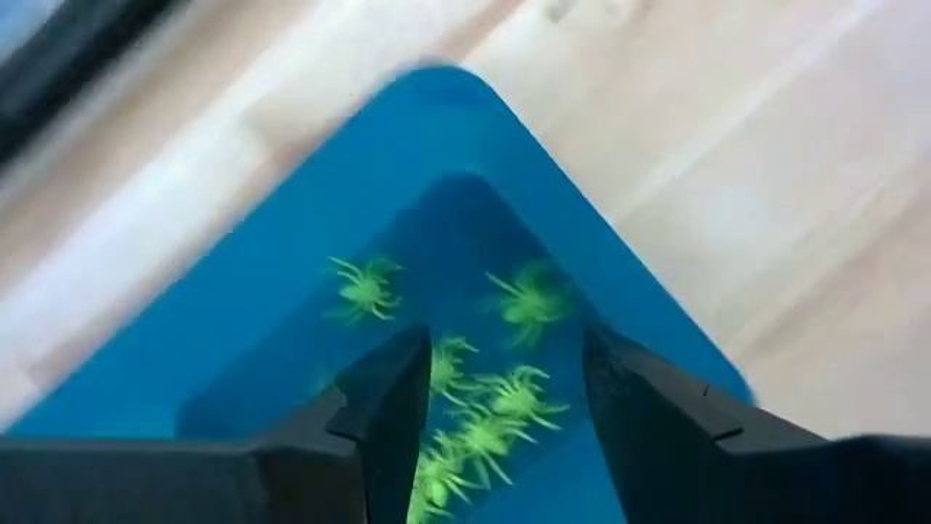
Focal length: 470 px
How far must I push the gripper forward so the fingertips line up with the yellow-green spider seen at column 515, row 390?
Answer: 0.055 m
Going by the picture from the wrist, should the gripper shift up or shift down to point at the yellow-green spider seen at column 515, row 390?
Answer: down
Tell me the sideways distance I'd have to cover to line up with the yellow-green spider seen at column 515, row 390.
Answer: right: 0.008 m
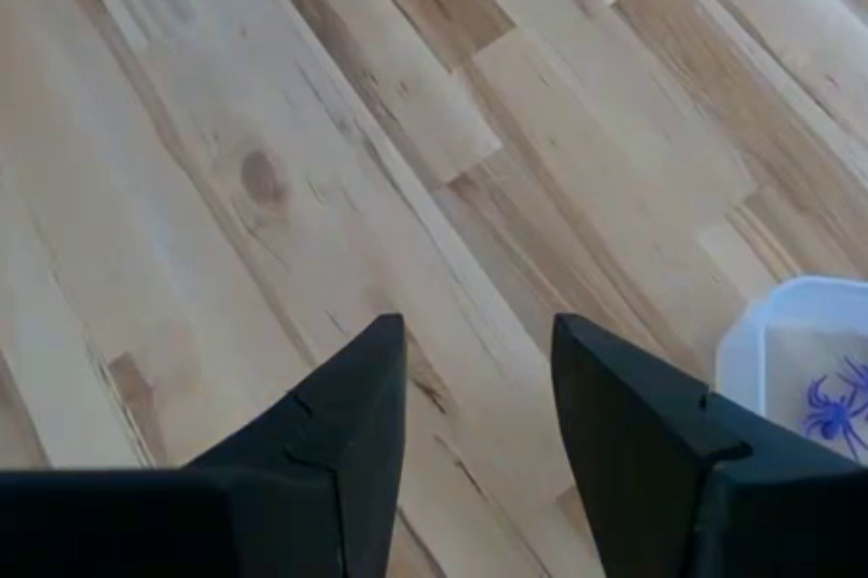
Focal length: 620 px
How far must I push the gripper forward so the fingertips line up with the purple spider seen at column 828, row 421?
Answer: 0.119 m
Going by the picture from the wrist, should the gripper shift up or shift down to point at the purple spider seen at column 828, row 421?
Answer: down
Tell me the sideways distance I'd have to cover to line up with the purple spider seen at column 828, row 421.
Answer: right: 0.156 m
